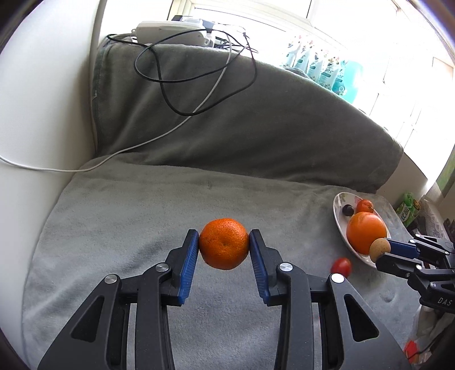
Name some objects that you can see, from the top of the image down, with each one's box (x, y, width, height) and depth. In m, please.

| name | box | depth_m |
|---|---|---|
| white plate | [333, 192, 57, 76] | 0.287 |
| red cherry tomato | [355, 199, 19, 14] | 0.263 |
| dark purple grape | [342, 204, 12, 13] | 0.268 |
| red cherry tomato | [330, 257, 22, 21] | 0.175 |

